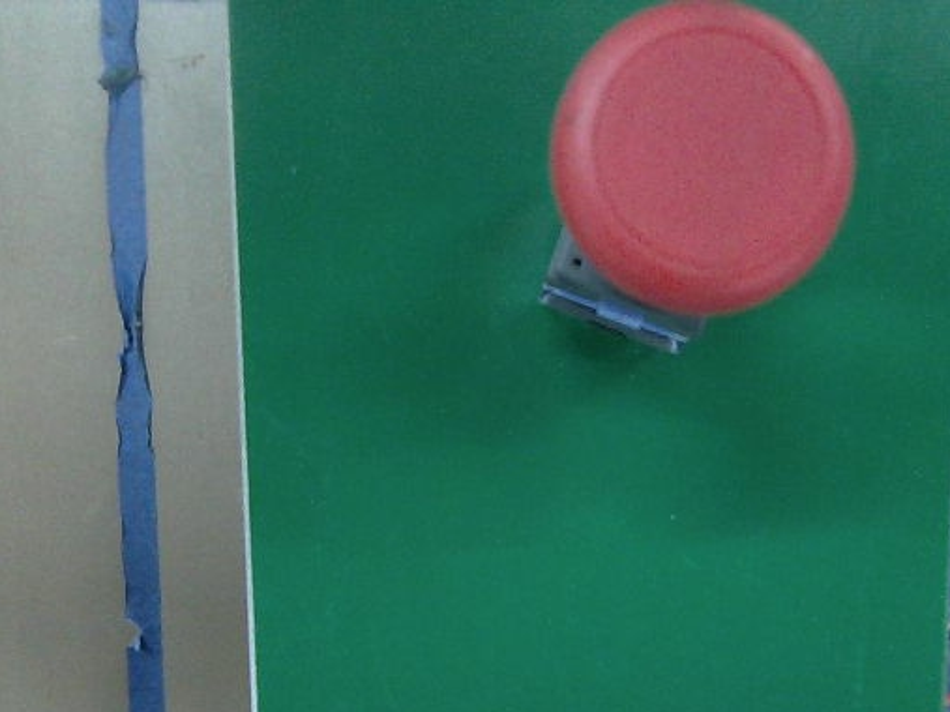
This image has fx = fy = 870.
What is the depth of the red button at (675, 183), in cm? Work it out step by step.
Physical size ≈ 4.4 cm
Edges: (593, 266), (811, 48)
Size in the image = sqrt((811 - 593)^2 + (266 - 48)^2) = 308 px
Depth = focal length * physical size / size in the image = 870 * 4.4 / 308 = 12.4 cm
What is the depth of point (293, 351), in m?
0.173
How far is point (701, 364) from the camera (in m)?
0.181
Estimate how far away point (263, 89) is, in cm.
16.8
